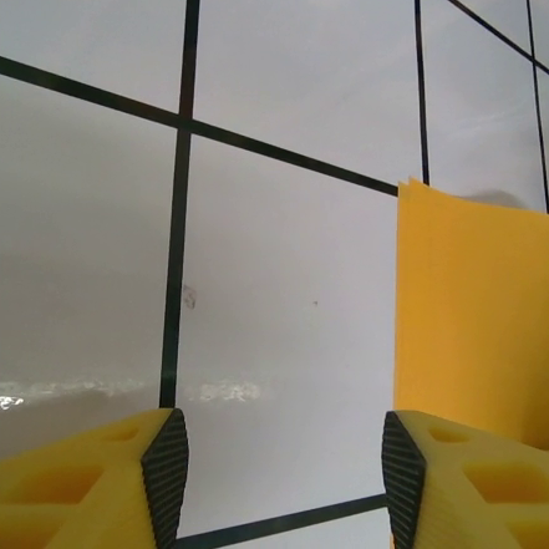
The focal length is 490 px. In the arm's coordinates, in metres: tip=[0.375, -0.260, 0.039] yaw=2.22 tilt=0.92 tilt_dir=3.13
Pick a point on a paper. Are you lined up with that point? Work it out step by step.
Paper: pixel (479, 313)
Going straight down, the gripper lands at: (204, 418)
Gap right in the picture: about 0.121 m
Gap up in the picture: about 0.032 m
Picture right, in the arm's axes = (cos(yaw), sin(yaw)) = (cos(2.22), sin(2.22)) = (-0.605, 0.797)
Picture up, in the arm's axes = (-sin(yaw), cos(yaw)) = (-0.797, -0.605)
Move = gap right * picture right + gap up * picture up = 0.121 * (-0.605, 0.797) + 0.032 * (-0.797, -0.605) = (-0.099, 0.077) m
Goal = tip + move = (0.375, -0.260) + (-0.099, 0.077) = (0.276, -0.183) m
Length of the move = sqrt((-0.099)^2 + 0.077^2) = 0.125 m
Lined up (within 0.02 m)? 0.125 >= 0.02, so no
